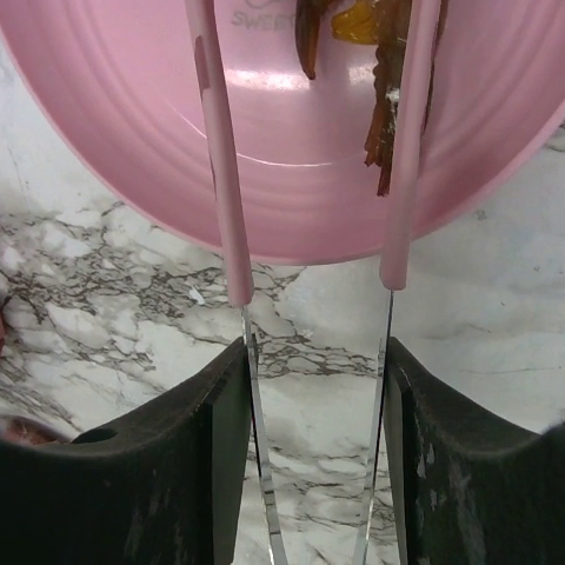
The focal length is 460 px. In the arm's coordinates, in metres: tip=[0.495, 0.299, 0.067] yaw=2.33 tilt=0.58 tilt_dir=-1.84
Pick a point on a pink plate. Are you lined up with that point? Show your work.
Pink plate: pixel (107, 67)
Spot straight below the gripper: (360, 295)
Gap right in the image: about -0.096 m
Gap up in the image: about 0.088 m
Image right, in the arm's axes = (cos(yaw), sin(yaw)) = (cos(2.33), sin(2.33)) = (-0.688, 0.725)
Image up, in the arm's axes = (-sin(yaw), cos(yaw)) = (-0.725, -0.688)
Move = gap right * image right + gap up * image up = -0.096 * (-0.688, 0.725) + 0.088 * (-0.725, -0.688) = (0.002, -0.130) m
Goal = tip + move = (0.495, 0.299) + (0.002, -0.130) = (0.497, 0.169) m
Length of the move = sqrt(0.002^2 + (-0.130)^2) = 0.130 m
Lined up (within 0.02 m)? 0.130 >= 0.02, so no
